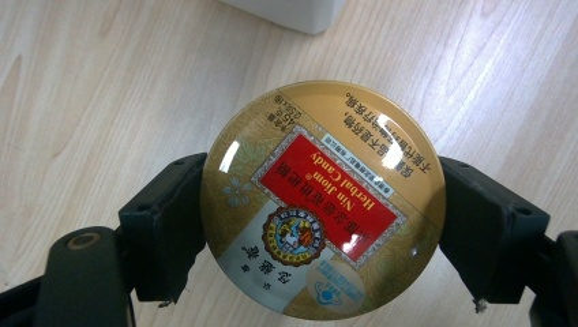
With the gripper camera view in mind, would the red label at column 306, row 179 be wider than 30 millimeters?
nope
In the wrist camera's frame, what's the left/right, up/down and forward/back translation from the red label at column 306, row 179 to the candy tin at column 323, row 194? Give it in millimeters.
right 5, down 4, forward 0
